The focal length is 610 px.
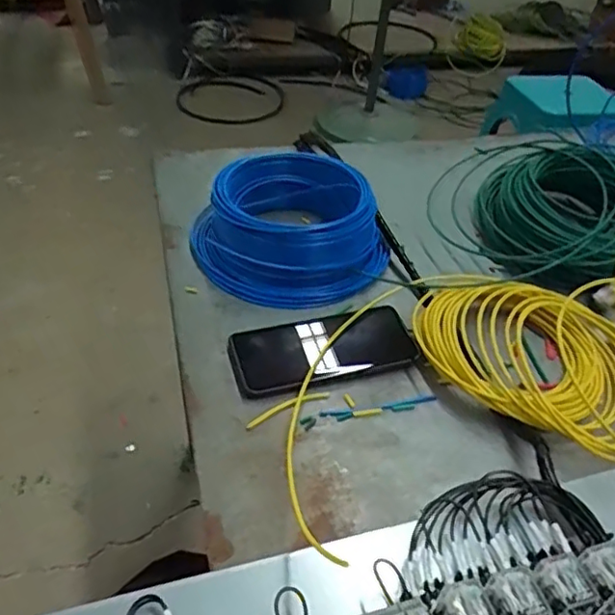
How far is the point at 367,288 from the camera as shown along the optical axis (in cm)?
63.8

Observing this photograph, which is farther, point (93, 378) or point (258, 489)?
point (93, 378)

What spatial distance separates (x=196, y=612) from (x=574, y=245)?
1.597 ft

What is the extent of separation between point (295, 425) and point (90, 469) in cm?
78.3

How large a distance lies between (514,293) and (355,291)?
0.522 feet

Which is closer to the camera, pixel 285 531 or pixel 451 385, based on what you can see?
pixel 285 531

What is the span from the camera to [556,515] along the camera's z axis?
421 mm

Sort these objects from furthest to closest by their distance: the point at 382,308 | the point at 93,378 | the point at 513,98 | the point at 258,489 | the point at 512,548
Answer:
the point at 513,98 > the point at 93,378 > the point at 382,308 > the point at 258,489 > the point at 512,548

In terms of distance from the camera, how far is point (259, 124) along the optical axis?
2.636 m

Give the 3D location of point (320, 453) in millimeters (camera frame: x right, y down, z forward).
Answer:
(10, 116, 482)

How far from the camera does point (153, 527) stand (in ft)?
3.515

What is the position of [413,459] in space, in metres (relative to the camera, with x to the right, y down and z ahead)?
(0.083, 0.120, 0.479)

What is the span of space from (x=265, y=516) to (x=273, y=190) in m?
0.385

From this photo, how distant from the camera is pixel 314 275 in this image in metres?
0.622

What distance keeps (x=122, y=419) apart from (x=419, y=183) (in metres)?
0.829

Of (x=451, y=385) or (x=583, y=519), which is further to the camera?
(x=451, y=385)

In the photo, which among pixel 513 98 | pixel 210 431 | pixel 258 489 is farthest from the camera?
pixel 513 98

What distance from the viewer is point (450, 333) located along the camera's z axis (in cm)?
54.9

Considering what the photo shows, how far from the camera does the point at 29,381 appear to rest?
1280 mm

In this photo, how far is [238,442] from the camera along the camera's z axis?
48.1cm

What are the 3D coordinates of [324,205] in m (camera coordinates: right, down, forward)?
(0.020, -0.122, 0.728)

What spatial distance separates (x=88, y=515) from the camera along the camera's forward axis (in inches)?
42.62

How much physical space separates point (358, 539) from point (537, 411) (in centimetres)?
18.7
